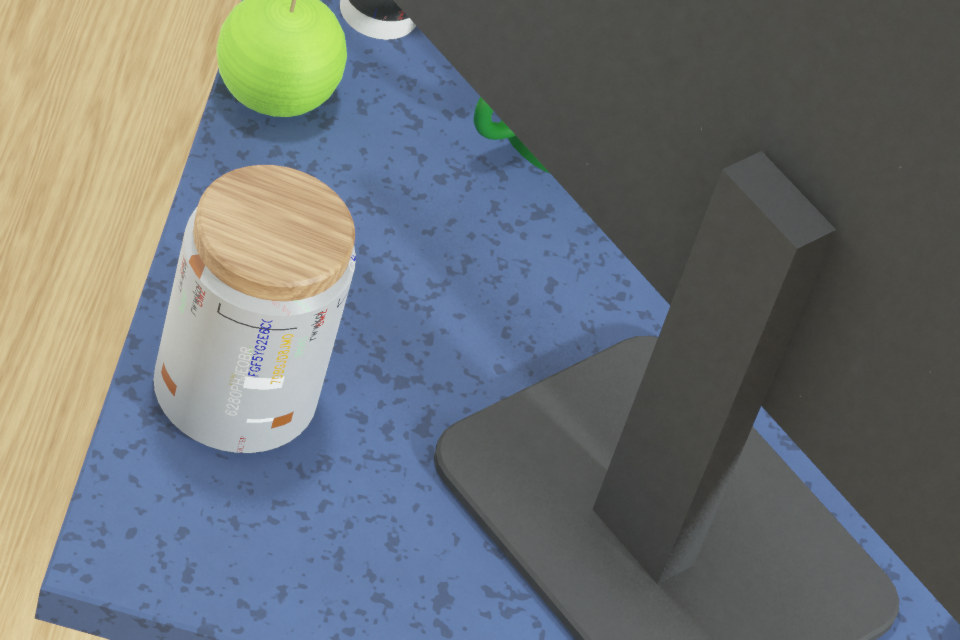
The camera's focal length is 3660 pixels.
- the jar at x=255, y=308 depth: 1.81 m
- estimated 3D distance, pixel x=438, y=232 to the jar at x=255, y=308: 0.24 m
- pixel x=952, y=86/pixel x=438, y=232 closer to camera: Pixel x=952, y=86
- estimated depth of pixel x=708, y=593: 1.90 m
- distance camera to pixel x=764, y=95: 1.71 m
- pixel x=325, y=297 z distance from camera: 1.82 m
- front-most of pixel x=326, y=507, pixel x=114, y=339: Pixel x=326, y=507
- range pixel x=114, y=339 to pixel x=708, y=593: 1.13 m
